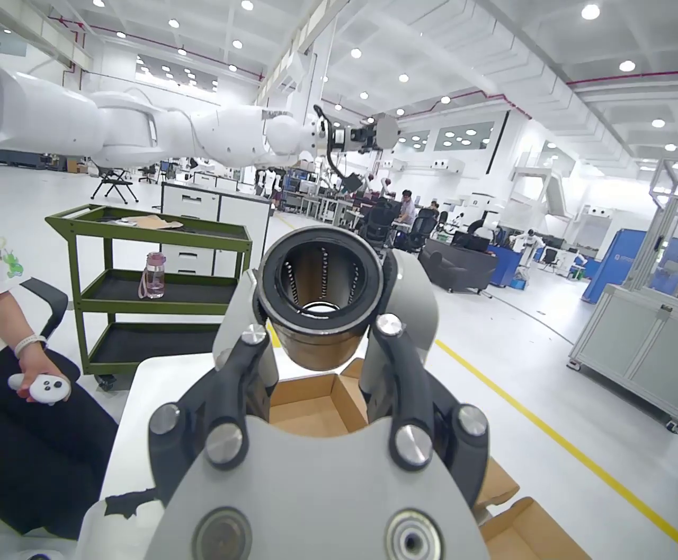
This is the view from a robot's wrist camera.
The camera sees the spot at (380,358) at a depth of 8cm.
Of the pair the spot at (556,347) and the green cart at (96,297), the one farther out is the spot at (556,347).
The camera is separated from the spot at (498,147) by 496cm.
Of the spot at (532,141) and the spot at (71,117), the camera is farther from the spot at (532,141).
